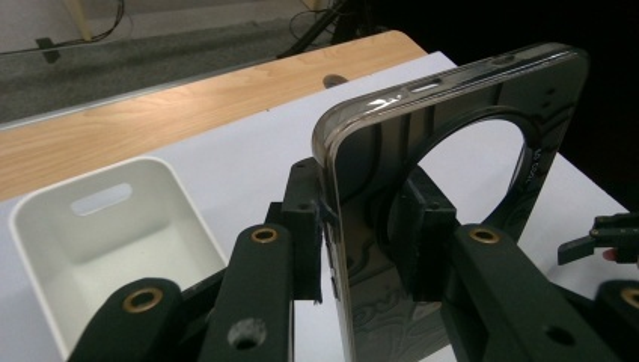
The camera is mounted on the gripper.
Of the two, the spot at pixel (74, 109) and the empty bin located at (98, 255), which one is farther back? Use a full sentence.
In this photo, of the spot at pixel (74, 109) and the empty bin located at (98, 255), the more distant one is the spot at pixel (74, 109).
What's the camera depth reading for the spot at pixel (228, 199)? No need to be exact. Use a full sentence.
In camera coordinates, the spot at pixel (228, 199) has a depth of 35 cm.
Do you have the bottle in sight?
No
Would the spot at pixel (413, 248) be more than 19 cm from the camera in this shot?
No
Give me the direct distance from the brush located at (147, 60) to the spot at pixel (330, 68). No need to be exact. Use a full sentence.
This photo doesn't show any brush.
